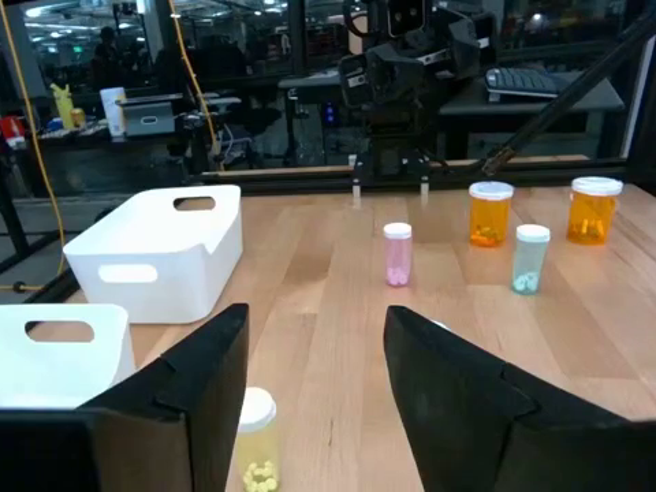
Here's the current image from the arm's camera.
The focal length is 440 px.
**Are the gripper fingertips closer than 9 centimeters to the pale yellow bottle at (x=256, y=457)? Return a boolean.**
False

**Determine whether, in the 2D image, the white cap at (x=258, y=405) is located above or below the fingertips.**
Below

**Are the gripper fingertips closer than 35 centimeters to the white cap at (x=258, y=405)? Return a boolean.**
True

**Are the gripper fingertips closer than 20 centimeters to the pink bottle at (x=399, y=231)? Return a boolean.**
False

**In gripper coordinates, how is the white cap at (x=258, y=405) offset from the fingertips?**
2.2 centimeters left / 10.9 centimeters down / 10.5 centimeters forward

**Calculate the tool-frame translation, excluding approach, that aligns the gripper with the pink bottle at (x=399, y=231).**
10.8 centimeters right / 7.8 centimeters down

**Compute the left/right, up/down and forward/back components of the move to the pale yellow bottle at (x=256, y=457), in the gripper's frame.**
2.4 centimeters left / 14.2 centimeters down / 10.0 centimeters forward

